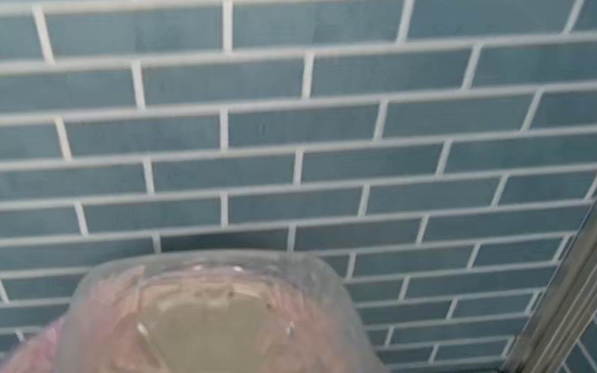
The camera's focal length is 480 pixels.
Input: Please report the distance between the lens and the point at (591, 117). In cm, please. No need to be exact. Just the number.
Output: 44
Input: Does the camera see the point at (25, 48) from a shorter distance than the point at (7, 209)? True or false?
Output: True.
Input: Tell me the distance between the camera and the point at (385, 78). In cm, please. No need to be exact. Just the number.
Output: 38
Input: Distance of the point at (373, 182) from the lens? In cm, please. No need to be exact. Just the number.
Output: 44
